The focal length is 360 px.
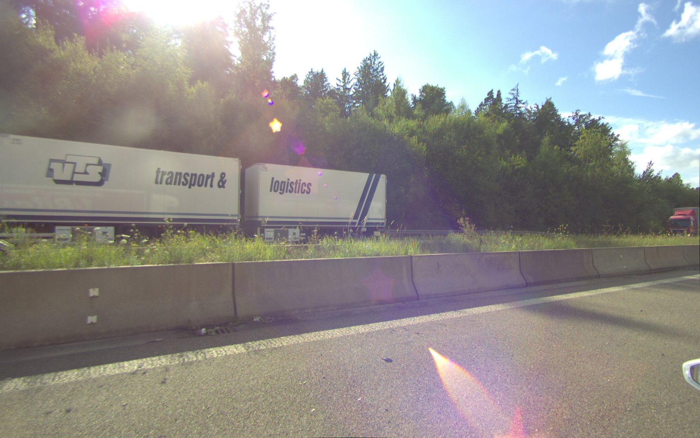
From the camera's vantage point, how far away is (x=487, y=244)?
9.15m

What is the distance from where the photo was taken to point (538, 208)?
47238 millimetres

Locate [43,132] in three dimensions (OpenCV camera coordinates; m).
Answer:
(-17.32, -4.81, 20.14)

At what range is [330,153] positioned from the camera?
32762mm

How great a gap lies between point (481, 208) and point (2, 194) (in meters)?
37.5

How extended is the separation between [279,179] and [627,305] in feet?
50.8

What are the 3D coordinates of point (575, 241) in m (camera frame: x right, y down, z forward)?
(7.04, 0.61, 11.34)

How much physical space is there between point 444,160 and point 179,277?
3400 centimetres

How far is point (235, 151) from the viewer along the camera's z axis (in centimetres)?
2630

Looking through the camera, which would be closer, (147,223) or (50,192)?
(50,192)

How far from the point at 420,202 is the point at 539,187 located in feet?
64.4

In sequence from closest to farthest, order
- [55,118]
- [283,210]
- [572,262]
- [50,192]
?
[572,262]
[50,192]
[283,210]
[55,118]

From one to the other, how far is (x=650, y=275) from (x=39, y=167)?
2066 cm

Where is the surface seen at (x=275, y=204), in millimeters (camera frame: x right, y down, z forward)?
(-4165, -861, 19460)

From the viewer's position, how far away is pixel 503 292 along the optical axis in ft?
25.1

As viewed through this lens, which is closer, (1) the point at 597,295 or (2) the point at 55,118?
(1) the point at 597,295

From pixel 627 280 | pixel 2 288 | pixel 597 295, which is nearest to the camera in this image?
pixel 2 288

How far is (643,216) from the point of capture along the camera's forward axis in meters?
58.6

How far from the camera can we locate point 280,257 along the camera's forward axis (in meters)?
6.28

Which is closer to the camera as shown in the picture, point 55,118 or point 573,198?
point 55,118

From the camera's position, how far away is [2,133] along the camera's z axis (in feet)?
65.8

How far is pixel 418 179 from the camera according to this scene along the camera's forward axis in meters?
34.8

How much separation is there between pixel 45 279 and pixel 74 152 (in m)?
11.8
